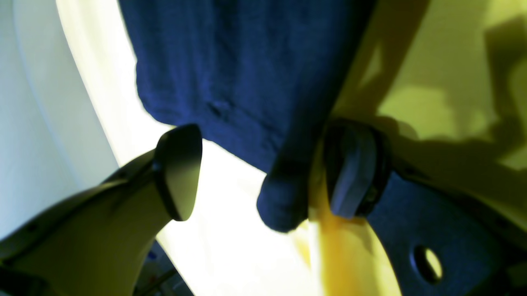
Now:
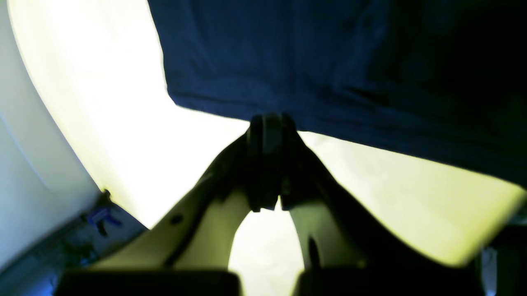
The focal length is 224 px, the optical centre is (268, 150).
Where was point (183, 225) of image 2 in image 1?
on the gripper
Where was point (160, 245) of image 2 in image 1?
on the gripper
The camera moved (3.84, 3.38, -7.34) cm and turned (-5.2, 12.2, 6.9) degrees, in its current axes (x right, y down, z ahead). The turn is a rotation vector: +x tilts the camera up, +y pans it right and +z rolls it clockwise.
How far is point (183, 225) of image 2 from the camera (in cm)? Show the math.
Match in image 1: it moves with the camera, so can't triangulate
Depth by eye ≈ 6.2 cm
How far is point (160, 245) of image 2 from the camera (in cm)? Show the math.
Match in image 1: it moves with the camera, so can't triangulate
Depth by eye ≈ 5.5 cm
